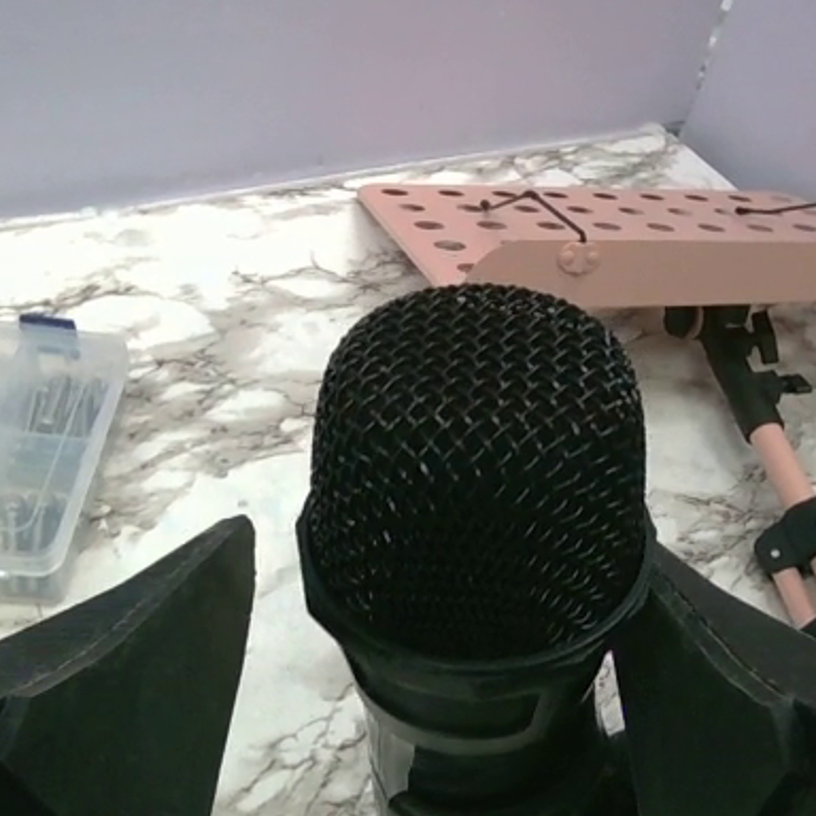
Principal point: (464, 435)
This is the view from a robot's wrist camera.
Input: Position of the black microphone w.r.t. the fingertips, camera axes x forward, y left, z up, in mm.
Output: (-48, -9, 7)
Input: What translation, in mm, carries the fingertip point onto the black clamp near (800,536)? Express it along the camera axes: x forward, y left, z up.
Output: (285, -183, -34)
